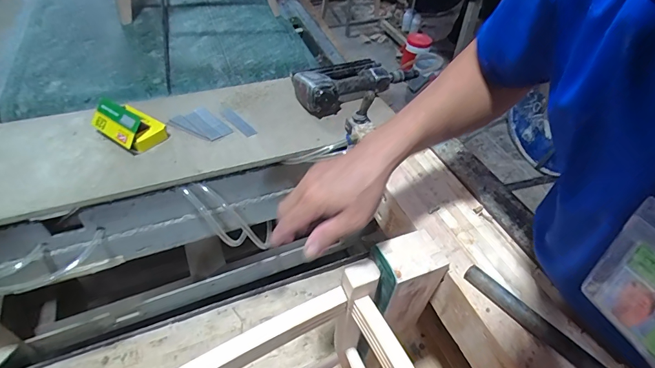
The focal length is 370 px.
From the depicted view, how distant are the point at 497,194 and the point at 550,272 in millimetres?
211

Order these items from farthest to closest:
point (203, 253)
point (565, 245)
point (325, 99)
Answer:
point (203, 253) → point (325, 99) → point (565, 245)

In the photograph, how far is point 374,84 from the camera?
0.792 metres

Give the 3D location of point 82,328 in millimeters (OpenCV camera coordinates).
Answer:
(-527, 310, 804)

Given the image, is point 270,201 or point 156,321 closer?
point 270,201

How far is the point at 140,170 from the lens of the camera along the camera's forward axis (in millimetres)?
609

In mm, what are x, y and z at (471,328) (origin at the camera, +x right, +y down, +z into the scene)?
(184, 185, 479)

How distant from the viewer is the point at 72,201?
562 millimetres

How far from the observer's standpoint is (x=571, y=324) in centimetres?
46.2

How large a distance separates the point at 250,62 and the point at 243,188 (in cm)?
52.8

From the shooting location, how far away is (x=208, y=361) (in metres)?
0.428

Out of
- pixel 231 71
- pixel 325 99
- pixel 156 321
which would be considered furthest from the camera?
pixel 231 71

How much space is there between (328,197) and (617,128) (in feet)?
0.839

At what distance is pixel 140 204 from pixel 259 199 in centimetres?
20.9

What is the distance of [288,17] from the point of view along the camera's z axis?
4.355ft

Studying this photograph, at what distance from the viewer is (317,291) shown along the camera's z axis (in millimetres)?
946

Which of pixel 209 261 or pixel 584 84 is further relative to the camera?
pixel 209 261

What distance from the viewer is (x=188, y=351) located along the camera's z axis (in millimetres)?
826

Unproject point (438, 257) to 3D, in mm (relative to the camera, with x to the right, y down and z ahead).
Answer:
(145, 96, 490)

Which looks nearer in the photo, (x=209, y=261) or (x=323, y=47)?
(x=209, y=261)

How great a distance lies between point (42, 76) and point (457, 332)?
3.482 feet

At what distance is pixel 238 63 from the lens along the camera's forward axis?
1075 millimetres

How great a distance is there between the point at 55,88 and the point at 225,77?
1.321 ft
